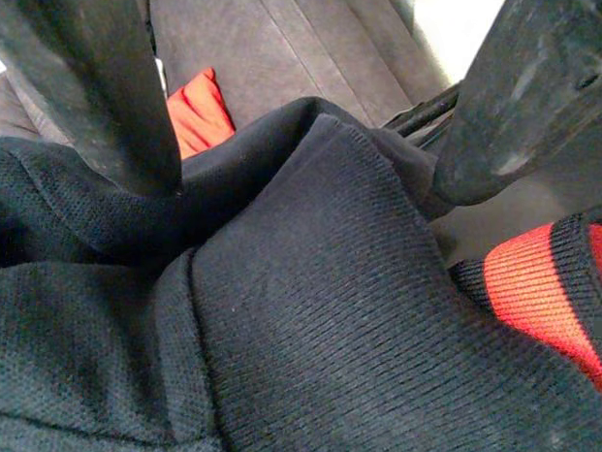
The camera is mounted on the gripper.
Can you tell how far pixel (364, 186) is from the camera in meters?
Answer:
0.081
Find the real distance, not the image one, between pixel (532, 241) and pixel (459, 275). Measure in meters.
Answer:
0.014
depth check: pixel (584, 344) vs pixel (267, 270), which is farther
Answer:
pixel (267, 270)
what is distance of pixel (205, 374) to the camera
Measure in meters.
Answer:
0.070
What's the distance to pixel (459, 364) from the camera position in meters?
Answer:
0.063
Does the gap between the lens and pixel (459, 275) exceed 0.1 m?
Answer:
no
Less than 0.05 m from the camera: is that where pixel (532, 241) is?
Answer:
no
